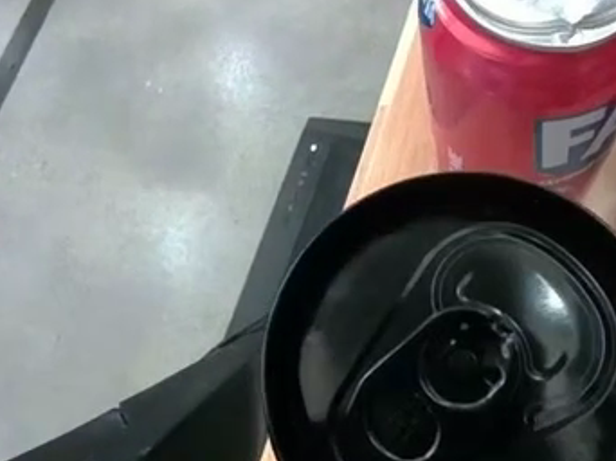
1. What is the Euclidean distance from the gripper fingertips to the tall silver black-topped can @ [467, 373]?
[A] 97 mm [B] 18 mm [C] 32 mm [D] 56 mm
[B] 18 mm
